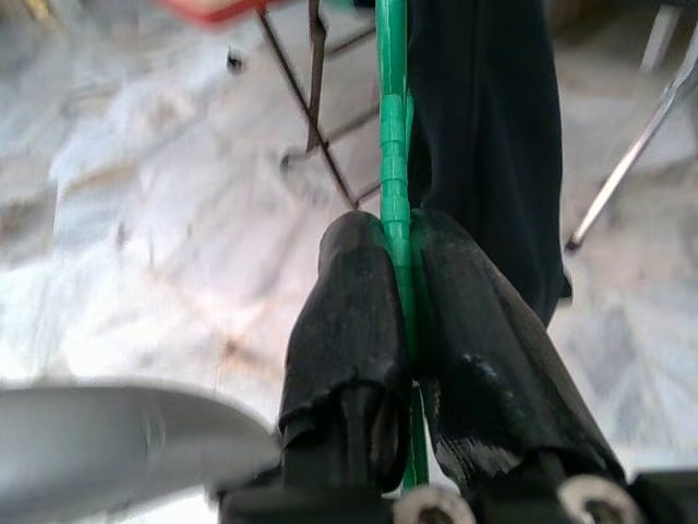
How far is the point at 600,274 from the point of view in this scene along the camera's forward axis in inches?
36.76

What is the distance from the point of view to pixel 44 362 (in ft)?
3.88

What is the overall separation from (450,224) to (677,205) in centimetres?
116.9

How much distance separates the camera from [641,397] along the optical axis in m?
0.79

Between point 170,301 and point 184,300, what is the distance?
4.6 centimetres

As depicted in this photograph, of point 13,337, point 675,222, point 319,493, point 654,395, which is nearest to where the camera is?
point 319,493

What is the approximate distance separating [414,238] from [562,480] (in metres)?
0.04

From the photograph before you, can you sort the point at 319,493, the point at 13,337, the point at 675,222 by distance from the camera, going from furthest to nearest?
1. the point at 13,337
2. the point at 675,222
3. the point at 319,493

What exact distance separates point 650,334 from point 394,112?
0.96 meters

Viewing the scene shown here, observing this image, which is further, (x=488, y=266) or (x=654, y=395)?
(x=654, y=395)

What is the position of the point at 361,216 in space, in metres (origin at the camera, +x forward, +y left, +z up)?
(0.082, -0.002, 0.008)

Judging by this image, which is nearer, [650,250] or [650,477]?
[650,477]

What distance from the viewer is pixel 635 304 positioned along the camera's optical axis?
881 mm

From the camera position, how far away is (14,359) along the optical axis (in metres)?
1.22

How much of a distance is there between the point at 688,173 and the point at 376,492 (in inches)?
50.56

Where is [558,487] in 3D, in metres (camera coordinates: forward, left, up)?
(0.061, -0.029, -0.031)

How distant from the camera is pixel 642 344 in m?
0.84

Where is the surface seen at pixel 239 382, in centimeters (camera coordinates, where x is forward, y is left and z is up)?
(96.7, 24.2, -26.8)

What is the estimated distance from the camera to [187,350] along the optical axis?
41.90 inches

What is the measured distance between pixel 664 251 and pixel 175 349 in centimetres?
113.2

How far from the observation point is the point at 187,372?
102.3cm

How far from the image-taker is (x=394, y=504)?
6.0 centimetres
